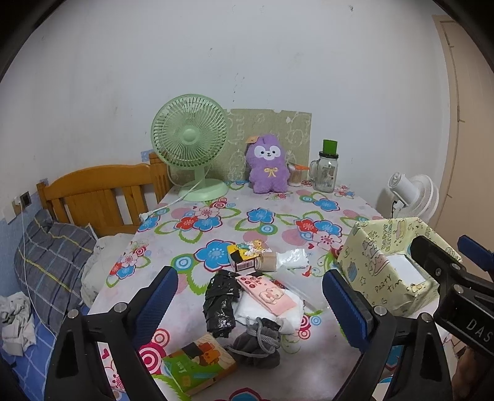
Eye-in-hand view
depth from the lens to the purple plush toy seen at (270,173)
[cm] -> Approximately 61.2 cm
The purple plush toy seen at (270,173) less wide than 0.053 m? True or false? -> False
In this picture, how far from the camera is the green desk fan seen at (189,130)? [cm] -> Approximately 43.5 cm
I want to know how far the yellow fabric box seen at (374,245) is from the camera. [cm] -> Approximately 22.0 cm
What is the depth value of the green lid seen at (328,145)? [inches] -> Approximately 22.9 in
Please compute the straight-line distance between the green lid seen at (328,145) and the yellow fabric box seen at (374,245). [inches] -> Approximately 18.5 in
